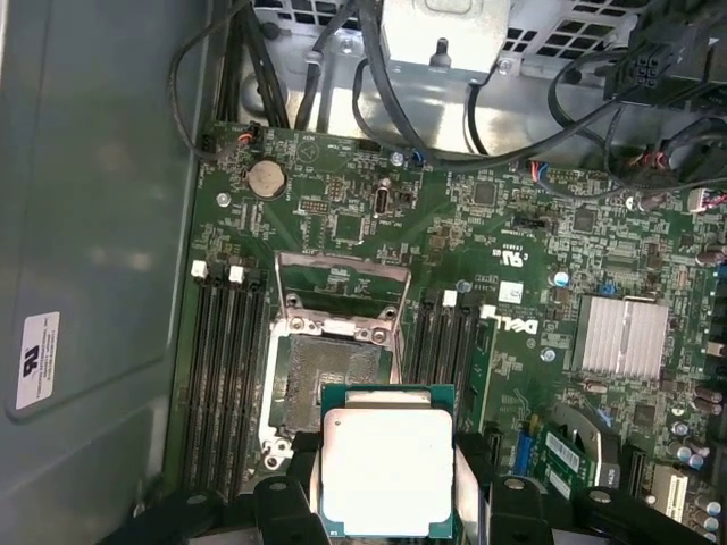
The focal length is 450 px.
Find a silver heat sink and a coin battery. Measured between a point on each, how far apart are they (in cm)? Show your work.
Silver heat sink: pixel (623, 336), depth ≈ 24.7 cm
Coin battery: pixel (265, 177), depth ≈ 25.0 cm
Offset in the image plane ≈ 21.7 cm
Depth offset = 25.0 - 24.7 = 0.3 cm
Distance = sqrt(offset in the image plane^2 + depth offset^2) = sqrt(21.7^2 + 0.3^2) = 21.7 cm
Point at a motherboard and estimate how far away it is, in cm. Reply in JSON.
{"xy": [476, 227], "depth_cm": 25.7}
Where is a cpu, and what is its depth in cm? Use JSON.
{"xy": [387, 466], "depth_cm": 14.3}
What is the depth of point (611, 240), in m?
0.256
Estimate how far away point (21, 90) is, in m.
0.123
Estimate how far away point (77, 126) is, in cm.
15.0
